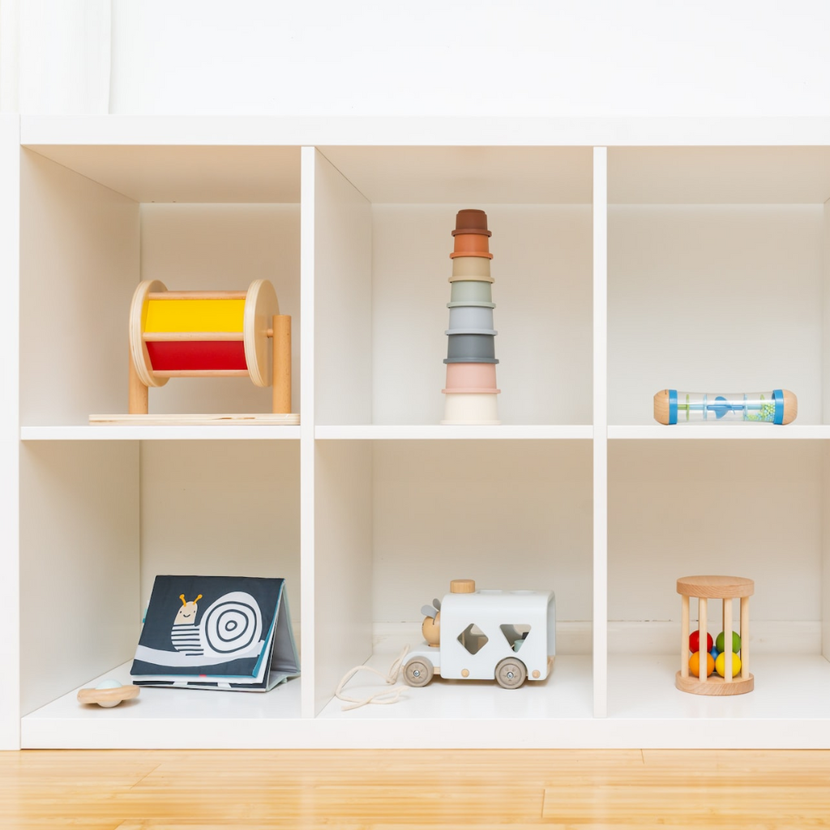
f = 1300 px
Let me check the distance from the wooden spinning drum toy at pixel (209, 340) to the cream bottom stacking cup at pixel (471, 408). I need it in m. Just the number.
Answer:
0.32
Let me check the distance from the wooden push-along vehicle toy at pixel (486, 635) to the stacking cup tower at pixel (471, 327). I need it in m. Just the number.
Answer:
0.37
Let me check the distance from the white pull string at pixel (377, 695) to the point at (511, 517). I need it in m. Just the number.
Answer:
0.36
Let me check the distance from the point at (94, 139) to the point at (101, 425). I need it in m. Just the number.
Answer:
0.32
